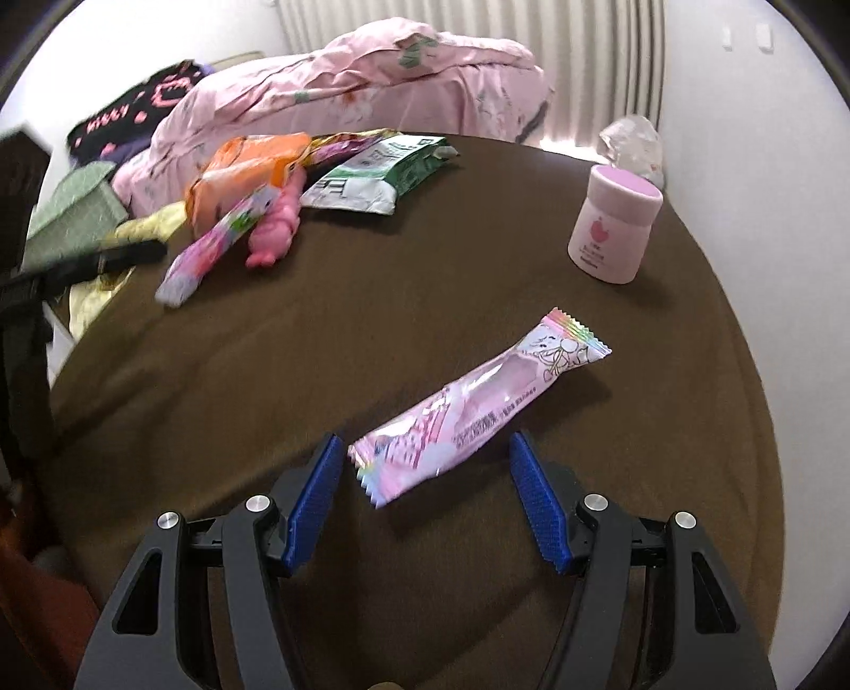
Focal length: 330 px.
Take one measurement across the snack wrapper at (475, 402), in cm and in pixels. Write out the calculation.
True size: about 2.4 cm
Opposite edges: (459, 378), (495, 432)
Apparent size = sqrt((495 - 459)^2 + (432 - 378)^2) = 65 px
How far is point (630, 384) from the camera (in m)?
0.14
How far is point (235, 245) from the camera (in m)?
0.23
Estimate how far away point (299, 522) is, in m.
0.07
